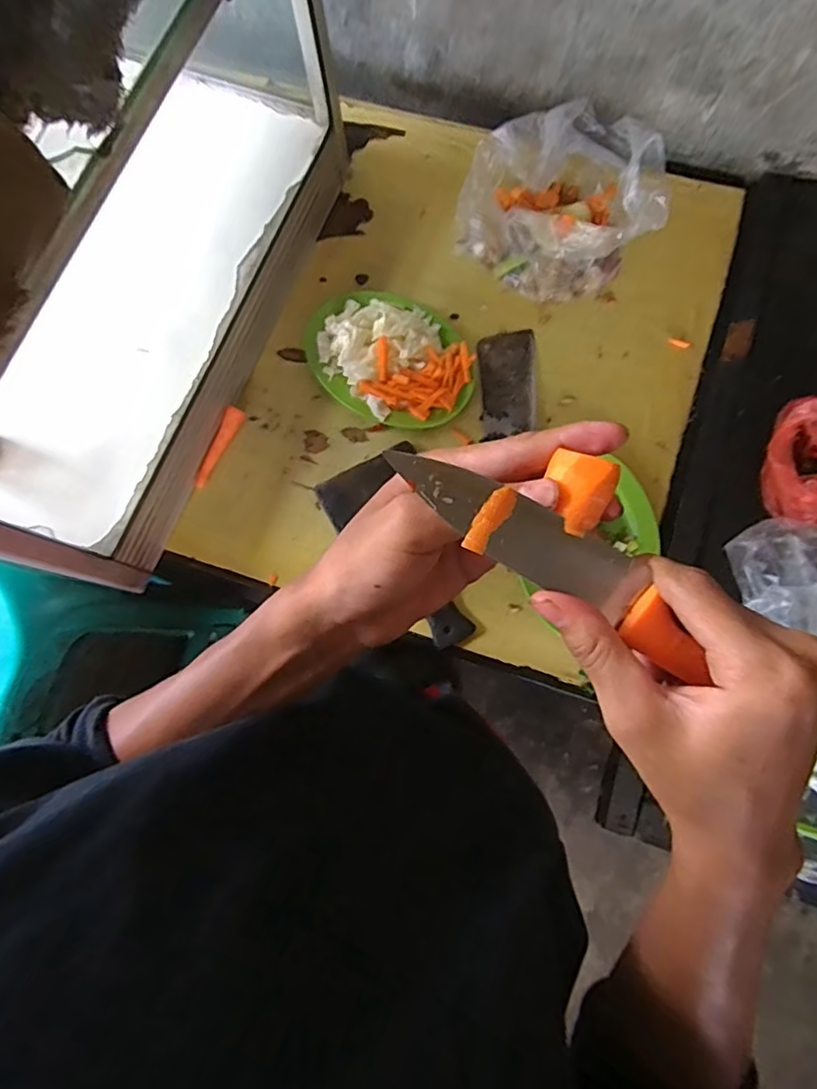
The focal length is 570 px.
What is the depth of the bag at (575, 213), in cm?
75.6
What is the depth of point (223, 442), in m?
0.75
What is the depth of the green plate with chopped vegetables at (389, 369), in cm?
79.1
